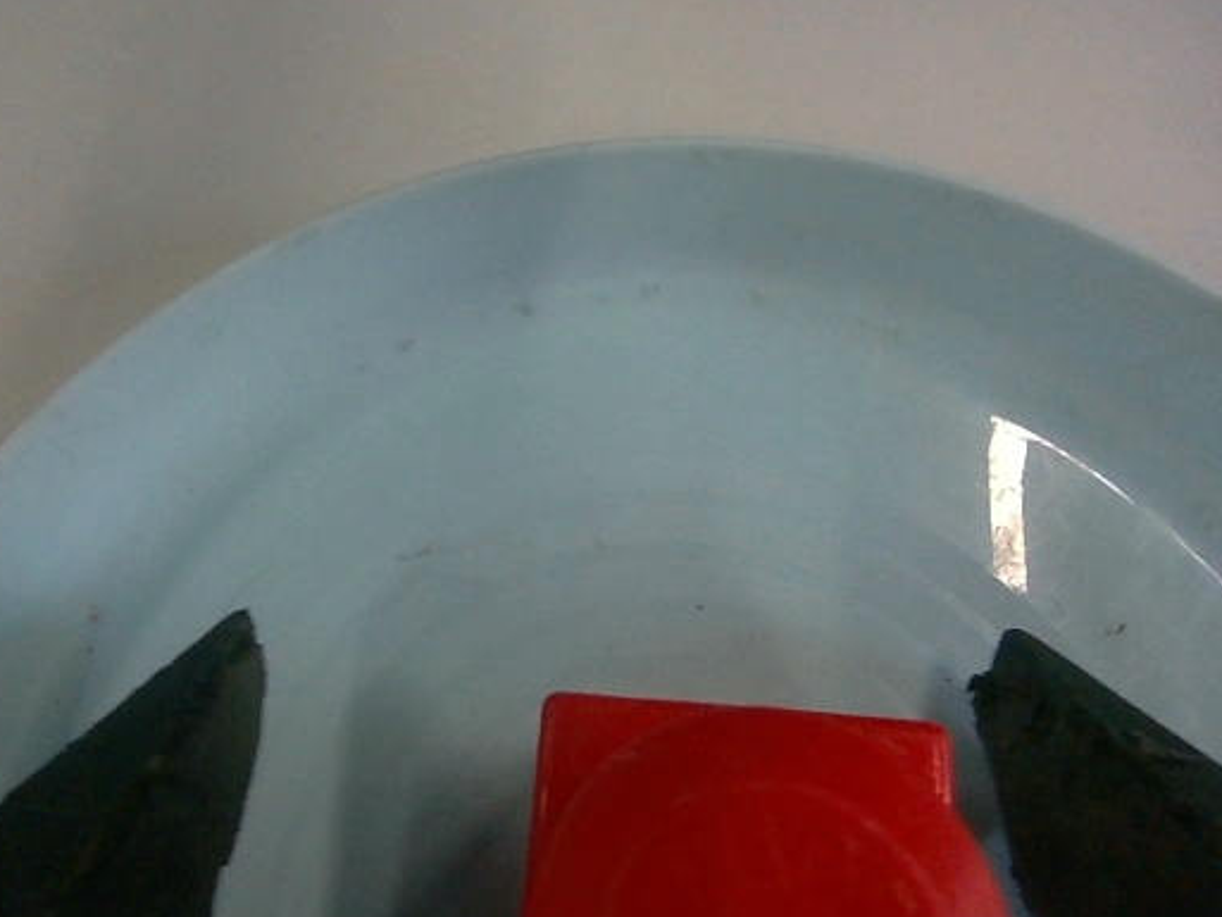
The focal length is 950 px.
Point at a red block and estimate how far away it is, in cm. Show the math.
Location: (715, 841)
Opposite edges: (532, 838), (970, 838)
Span in pixels = 970 − 532 = 438 px
Real span ≈ 3.4 cm
Distance = focal length × real span ÷ span in pixels = 950 × 3.4 ÷ 438 = 7.4 cm
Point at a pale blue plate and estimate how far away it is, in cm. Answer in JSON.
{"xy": [732, 422], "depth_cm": 12.2}
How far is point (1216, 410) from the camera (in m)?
0.111
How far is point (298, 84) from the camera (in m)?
0.158
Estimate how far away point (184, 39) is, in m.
0.165
